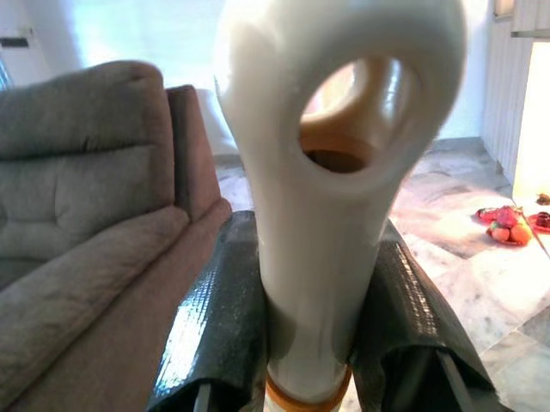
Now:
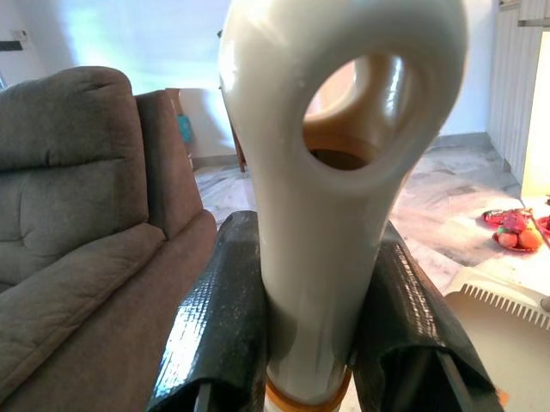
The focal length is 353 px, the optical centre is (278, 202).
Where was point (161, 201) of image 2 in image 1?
[187, 186]
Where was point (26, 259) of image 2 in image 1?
[60, 237]
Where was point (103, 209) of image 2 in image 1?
[137, 190]
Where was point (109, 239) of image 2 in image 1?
[142, 219]
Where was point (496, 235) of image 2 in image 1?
[489, 230]
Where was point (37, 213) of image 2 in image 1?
[73, 194]
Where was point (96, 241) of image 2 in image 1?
[130, 220]
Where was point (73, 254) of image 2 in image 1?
[110, 231]
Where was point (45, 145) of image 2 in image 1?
[85, 131]
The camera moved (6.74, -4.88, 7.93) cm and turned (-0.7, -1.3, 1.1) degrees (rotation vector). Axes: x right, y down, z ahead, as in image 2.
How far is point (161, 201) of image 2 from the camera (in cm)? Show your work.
Same point in image 1: (187, 186)
Lens distortion: small
Without the rotation = (187, 186) rotated by (0.7, 1.3, -1.1) degrees = (195, 183)
Parallax in x = 195 − 161 = 34 px
Pixels from centre = 195 − 278 = -83 px
Depth = (focal length × move right − pixels from centre × move ahead) / parallax = (353 × 6.74 − (-83) × 7.93) / 34 = (2379.22 − (-658.19)) / 34 = 3037.41 / 34 = 89.3 cm
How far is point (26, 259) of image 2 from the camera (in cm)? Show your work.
Same point in image 1: (60, 237)
Lens distortion: small
Without the rotation = (60, 237) rotated by (0.7, 1.3, -1.1) degrees = (72, 236)
Parallax in x = 72 − 26 = 46 px
Pixels from centre = 72 − 278 = -206 px
Depth = (focal length × move right − pixels from centre × move ahead) / parallax = (353 × 6.74 − (-206) × 7.93) / 46 = (2379.22 − (-1633.58)) / 46 = 4012.8 / 46 = 87.2 cm
